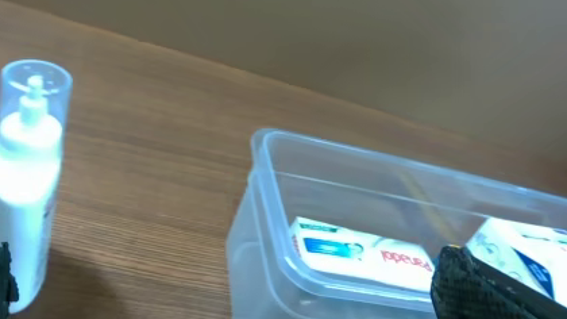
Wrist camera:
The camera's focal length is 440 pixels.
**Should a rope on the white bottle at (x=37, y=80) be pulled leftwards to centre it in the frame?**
No.

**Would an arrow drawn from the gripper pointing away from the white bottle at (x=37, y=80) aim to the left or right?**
Right.

